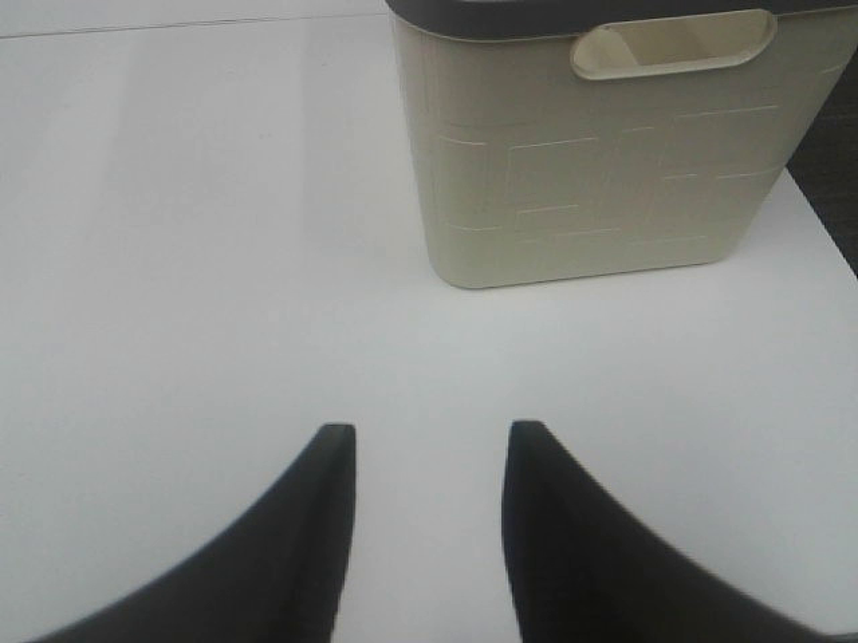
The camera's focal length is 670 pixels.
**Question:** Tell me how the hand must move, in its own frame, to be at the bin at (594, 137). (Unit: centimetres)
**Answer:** right by 8.8 cm / up by 2.7 cm / forward by 24.1 cm

